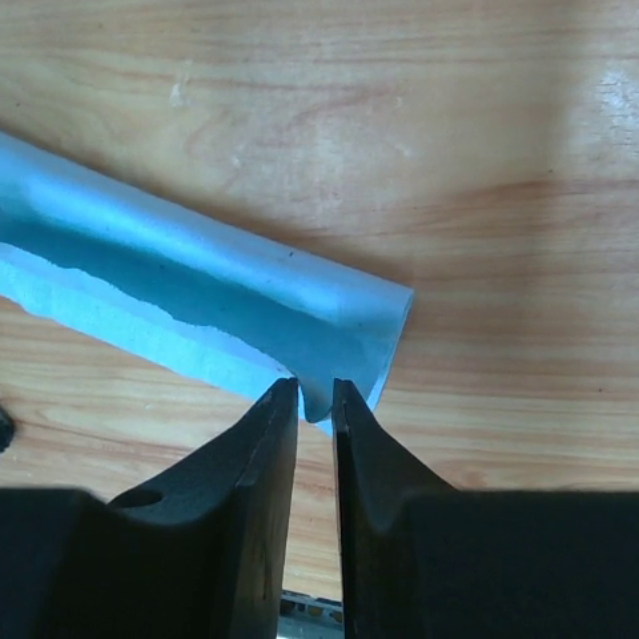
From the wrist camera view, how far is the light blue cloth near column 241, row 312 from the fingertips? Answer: 3.4 cm
